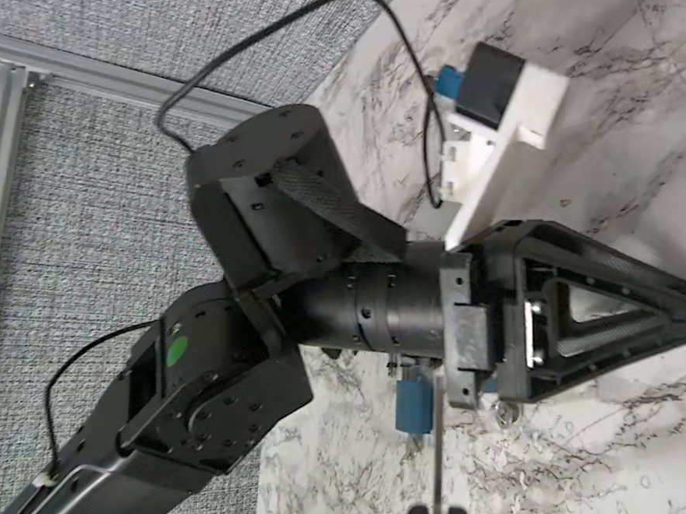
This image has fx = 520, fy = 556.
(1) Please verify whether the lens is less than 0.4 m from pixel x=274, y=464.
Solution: No
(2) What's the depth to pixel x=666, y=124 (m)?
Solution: ~0.246 m
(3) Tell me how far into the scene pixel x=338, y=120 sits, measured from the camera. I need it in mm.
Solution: ~710 mm
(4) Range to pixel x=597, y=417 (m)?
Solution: ~0.271 m
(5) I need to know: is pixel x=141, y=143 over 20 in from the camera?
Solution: Yes
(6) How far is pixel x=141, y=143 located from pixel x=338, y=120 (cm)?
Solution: ~39.3 cm
